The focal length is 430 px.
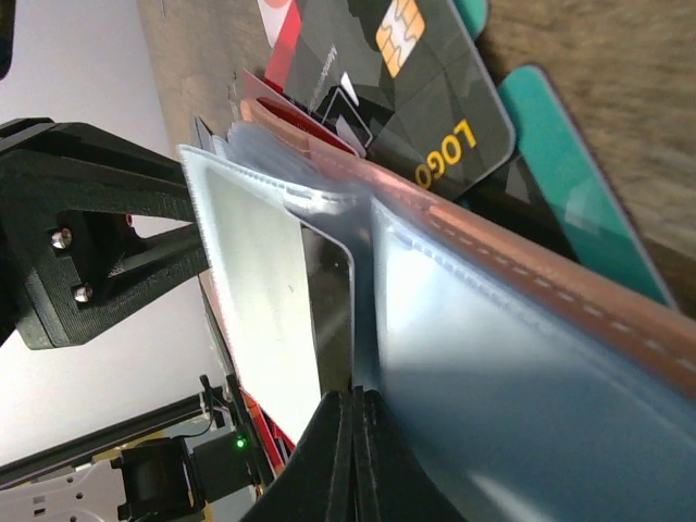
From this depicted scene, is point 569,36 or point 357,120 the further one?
point 357,120

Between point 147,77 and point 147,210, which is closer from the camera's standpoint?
point 147,210

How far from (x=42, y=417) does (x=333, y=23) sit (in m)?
0.85

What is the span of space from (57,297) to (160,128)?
467 millimetres

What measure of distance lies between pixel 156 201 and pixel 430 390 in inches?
4.34

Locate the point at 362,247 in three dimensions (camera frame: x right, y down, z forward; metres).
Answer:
(0.003, -0.003, 0.079)

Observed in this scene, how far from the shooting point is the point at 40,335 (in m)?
0.15

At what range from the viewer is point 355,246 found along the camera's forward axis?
79 mm

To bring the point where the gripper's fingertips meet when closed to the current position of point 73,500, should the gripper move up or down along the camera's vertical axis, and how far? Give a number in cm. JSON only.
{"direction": "down", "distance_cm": 18.1}

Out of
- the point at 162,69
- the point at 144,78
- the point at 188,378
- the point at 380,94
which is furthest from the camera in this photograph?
the point at 188,378

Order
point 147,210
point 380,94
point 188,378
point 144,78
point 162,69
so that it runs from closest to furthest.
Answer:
1. point 380,94
2. point 147,210
3. point 162,69
4. point 144,78
5. point 188,378

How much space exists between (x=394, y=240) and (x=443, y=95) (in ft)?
0.08

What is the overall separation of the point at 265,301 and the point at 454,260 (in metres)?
0.07

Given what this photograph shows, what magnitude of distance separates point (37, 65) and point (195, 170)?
49.5cm

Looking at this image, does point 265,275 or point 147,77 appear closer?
point 265,275

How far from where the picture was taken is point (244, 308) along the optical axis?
0.418ft

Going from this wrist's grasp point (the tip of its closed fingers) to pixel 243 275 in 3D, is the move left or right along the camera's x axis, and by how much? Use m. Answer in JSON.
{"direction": "left", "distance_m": 0.031}

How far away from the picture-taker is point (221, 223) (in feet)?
0.38

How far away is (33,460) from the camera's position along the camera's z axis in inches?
27.18

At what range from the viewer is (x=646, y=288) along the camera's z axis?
0.141ft

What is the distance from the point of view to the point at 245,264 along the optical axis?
11.7 centimetres

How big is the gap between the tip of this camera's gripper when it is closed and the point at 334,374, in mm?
10

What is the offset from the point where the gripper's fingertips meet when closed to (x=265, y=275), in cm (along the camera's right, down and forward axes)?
(-2.2, -3.1, 1.5)

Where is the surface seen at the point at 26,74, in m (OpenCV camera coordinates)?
(-0.348, -0.203, 0.457)

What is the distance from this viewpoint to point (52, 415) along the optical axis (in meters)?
0.71

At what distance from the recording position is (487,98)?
0.05m

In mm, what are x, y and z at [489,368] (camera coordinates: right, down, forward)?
(22, 16, 64)
